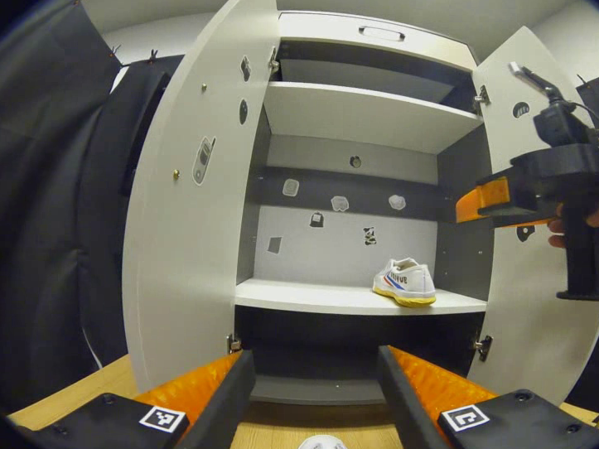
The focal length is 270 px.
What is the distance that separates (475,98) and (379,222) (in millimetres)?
444

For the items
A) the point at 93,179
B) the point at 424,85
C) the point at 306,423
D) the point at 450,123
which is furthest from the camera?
the point at 93,179

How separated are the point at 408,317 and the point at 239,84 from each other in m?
0.701

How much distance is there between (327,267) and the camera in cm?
68.3

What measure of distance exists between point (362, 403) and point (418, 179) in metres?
0.651

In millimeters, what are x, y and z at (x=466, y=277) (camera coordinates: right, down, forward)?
(375, 134, 502)

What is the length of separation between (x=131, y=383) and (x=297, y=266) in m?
0.603

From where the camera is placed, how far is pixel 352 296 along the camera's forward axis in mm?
496

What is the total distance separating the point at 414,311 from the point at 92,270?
1.015 m

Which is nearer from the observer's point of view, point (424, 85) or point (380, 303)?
point (380, 303)

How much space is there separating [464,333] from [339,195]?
499 millimetres

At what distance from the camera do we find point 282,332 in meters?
0.628

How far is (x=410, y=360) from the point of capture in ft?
0.376

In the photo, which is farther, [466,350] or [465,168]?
[465,168]

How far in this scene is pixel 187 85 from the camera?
0.174m

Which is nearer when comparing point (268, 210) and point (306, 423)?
point (306, 423)

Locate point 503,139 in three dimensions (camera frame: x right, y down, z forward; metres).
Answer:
(0.382, -0.189, 0.367)

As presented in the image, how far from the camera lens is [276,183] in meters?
0.701

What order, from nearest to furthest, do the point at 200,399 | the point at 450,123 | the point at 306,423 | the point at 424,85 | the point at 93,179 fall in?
the point at 200,399 → the point at 306,423 → the point at 450,123 → the point at 424,85 → the point at 93,179

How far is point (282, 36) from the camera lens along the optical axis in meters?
0.470

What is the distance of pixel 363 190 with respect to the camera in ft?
2.279

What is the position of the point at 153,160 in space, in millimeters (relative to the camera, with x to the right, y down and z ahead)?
(-100, -50, 157)

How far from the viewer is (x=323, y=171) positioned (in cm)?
70.0
